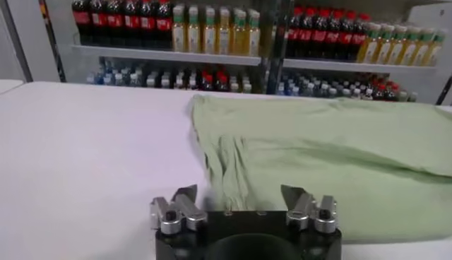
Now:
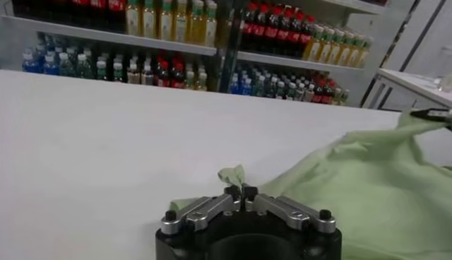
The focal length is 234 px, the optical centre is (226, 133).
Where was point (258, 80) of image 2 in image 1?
[306, 88]
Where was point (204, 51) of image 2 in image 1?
[248, 61]
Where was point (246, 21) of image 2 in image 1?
[291, 27]
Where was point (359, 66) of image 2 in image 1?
[430, 64]
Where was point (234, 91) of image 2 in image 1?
hidden
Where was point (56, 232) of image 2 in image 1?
[80, 243]
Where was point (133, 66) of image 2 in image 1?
[179, 82]
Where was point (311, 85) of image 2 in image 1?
[369, 90]
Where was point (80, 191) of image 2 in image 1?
[111, 198]
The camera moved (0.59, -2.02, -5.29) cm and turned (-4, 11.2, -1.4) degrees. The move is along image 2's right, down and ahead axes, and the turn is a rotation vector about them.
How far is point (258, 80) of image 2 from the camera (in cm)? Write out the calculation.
Match in image 1: (306, 88)
Lens distortion: small
Corrected for the turn = (306, 88) rotated by (4, -11.2, 1.4) degrees = (260, 75)
Shift in y = 75 - 80 = -5 px, too small to triangulate
Estimated depth: about 138.7 cm
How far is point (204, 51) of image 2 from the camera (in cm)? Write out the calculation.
Match in image 1: (248, 61)
Lens distortion: small
Corrected for the turn = (248, 61) rotated by (4, -11.2, 1.4) degrees = (204, 43)
Shift in y = 43 - 51 = -8 px, too small to triangulate
Estimated depth: about 118.7 cm
